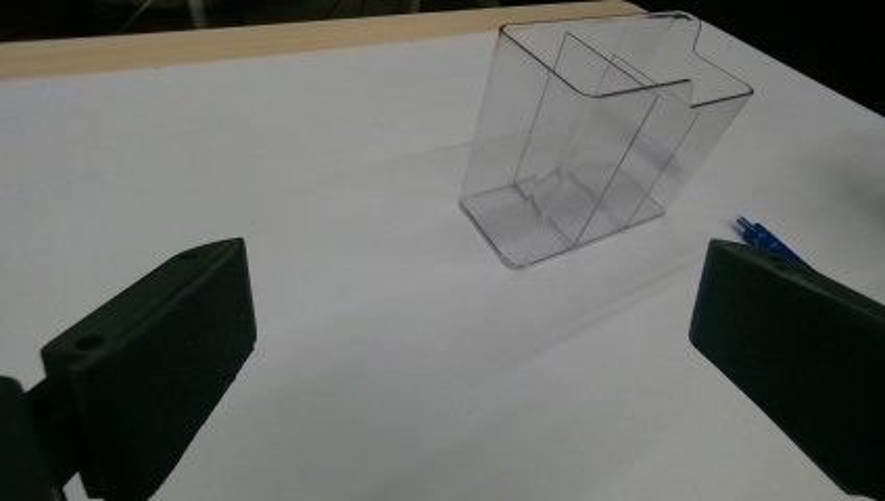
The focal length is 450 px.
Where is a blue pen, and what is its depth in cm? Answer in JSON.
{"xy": [756, 234], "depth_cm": 27.7}
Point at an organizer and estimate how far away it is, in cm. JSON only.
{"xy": [610, 107], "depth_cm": 17.2}
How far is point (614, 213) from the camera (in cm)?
24.8
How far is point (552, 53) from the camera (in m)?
0.220
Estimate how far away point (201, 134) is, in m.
0.276
